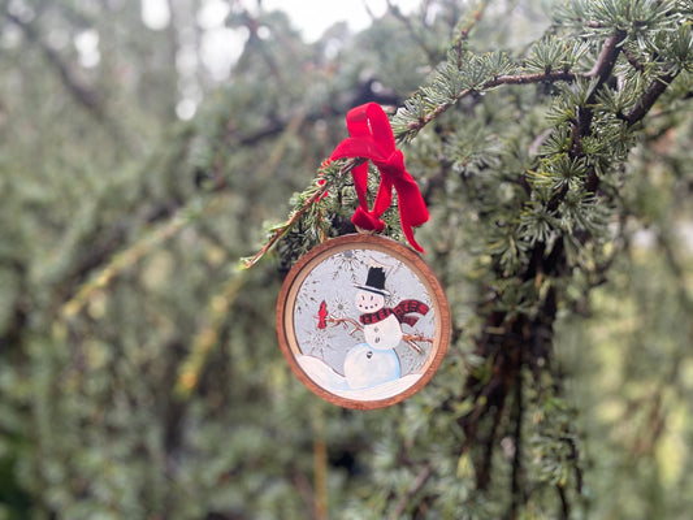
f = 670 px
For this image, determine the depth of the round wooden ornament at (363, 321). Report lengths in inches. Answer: 13.8 in
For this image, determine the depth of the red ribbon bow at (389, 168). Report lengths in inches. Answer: 13.2 in
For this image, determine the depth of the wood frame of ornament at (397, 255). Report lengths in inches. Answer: 13.4 in
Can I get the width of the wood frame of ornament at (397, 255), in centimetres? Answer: 9.0 cm
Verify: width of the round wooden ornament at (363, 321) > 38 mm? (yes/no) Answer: yes
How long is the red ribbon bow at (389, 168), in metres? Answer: 0.078 m
